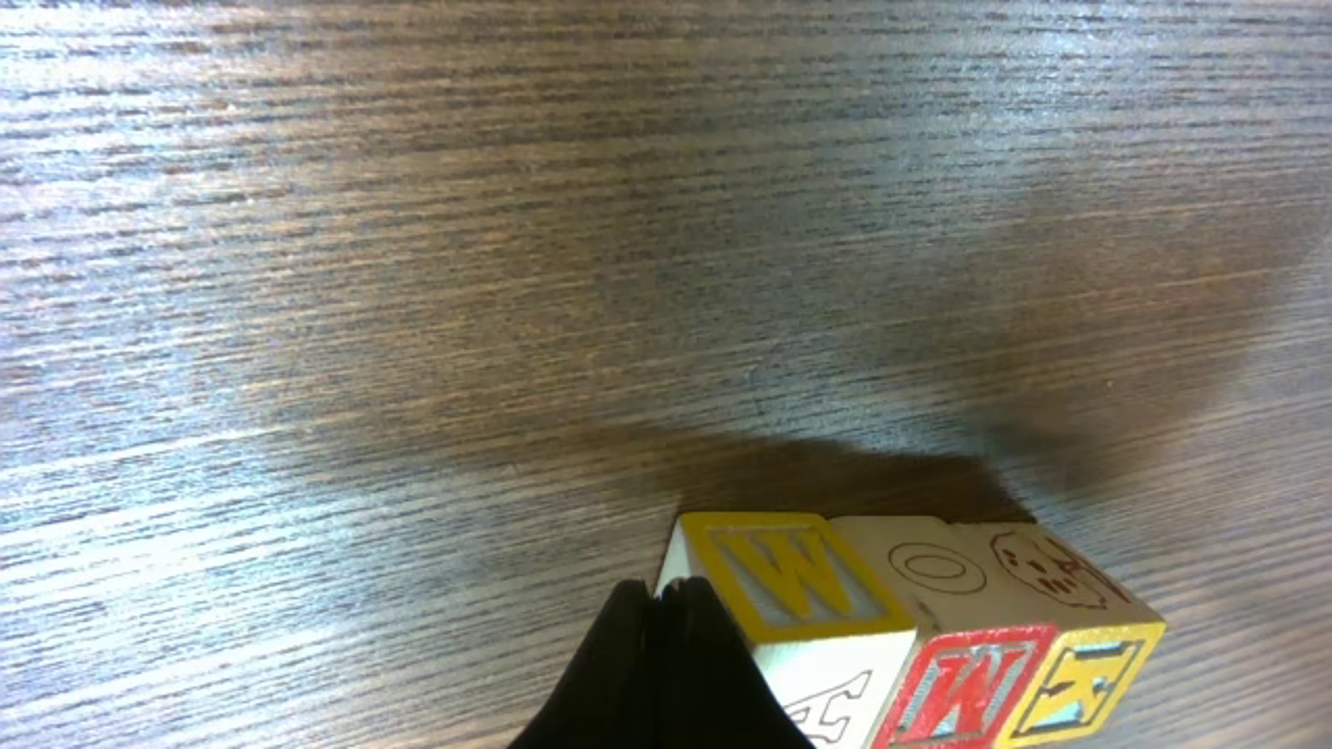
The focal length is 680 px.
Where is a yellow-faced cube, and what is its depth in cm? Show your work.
Position in the image: (825, 625)
Opposite edges: (698, 514), (888, 698)
Span in the image = √((888 − 698)² + (698 − 514)²) = 264 px
True span ≈ 4.0 cm
Distance from the camera = focal length × true span / span in the image = 680 × 4.0 / 264 = 10.3 cm
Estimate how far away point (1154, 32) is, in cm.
10.3
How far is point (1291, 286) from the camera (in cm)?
14.1
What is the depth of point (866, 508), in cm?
12.8
